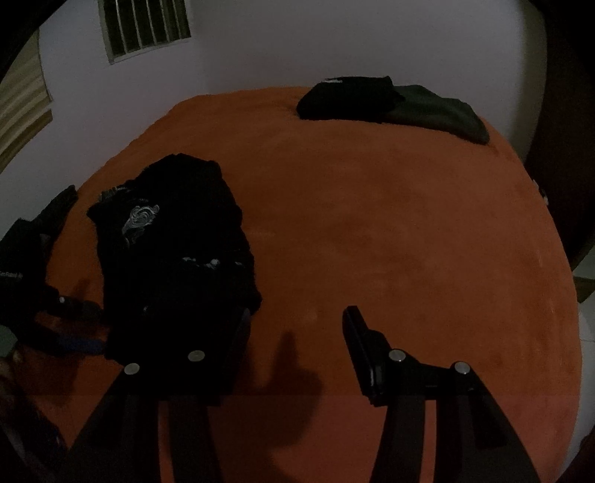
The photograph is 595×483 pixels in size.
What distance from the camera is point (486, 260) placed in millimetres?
196

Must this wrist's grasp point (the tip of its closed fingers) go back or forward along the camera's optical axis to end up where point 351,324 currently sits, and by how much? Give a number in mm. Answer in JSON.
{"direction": "back", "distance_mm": 28}

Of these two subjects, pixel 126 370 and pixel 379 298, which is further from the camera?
pixel 379 298

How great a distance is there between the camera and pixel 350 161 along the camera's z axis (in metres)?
0.34

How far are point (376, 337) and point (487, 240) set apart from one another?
241 millimetres

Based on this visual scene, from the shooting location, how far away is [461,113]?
1.302 ft

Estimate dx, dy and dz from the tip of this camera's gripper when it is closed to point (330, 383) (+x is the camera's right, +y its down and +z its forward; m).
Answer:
(0.025, 0.065, 0.024)

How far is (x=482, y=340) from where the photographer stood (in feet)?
0.47

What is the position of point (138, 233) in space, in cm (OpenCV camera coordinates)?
(-22.8, -2.3, 27.1)

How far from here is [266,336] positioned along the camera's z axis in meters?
0.18

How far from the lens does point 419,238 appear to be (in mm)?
229

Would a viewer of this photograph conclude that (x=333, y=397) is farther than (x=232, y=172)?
No

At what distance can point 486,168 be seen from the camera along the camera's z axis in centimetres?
31.0

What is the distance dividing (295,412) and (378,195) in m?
0.26

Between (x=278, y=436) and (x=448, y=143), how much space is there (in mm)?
549

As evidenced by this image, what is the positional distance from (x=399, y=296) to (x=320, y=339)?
0.08 metres

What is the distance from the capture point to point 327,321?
187 mm

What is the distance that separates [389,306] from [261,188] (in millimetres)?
237

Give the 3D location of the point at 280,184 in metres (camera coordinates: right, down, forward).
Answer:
(-0.024, -0.096, 0.324)

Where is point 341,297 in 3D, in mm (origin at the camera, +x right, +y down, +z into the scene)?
(39, 42, 200)

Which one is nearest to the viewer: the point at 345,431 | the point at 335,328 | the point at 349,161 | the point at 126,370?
the point at 126,370

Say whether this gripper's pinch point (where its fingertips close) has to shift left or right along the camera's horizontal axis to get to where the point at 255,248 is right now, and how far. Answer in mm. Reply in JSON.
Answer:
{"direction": "left", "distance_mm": 48}

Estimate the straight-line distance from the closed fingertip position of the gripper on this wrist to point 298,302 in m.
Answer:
0.07

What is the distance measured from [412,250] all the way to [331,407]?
17.1cm

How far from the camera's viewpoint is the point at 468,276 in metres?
0.19

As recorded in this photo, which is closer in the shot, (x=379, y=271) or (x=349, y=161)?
(x=379, y=271)

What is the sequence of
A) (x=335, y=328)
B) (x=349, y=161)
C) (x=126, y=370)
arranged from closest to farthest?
(x=126, y=370), (x=335, y=328), (x=349, y=161)
